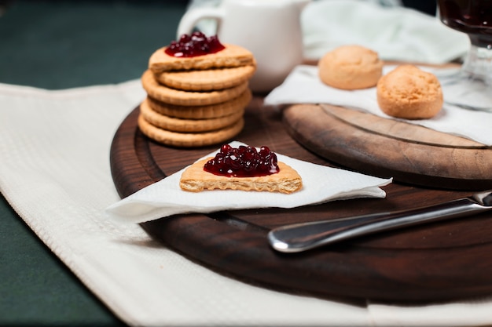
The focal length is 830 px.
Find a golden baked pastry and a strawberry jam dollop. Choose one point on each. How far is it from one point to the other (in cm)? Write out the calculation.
Golden baked pastry: at (240, 183), depth ~ 45.1 cm
Strawberry jam dollop: at (243, 161), depth ~ 45.5 cm
Gap across the image ~ 1.2 cm
Depth gap = 45.5 - 45.1 = 0.4 cm
Distance = sqrt(gap across the image**2 + depth gap**2) = sqrt(1.2**2 + 0.4**2) = 1.3 cm
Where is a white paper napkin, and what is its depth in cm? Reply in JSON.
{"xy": [226, 200], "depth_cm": 44.1}
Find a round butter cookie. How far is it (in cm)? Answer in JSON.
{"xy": [188, 95], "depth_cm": 50.8}
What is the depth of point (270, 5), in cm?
60.4
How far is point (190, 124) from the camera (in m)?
0.518
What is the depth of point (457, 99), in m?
0.549
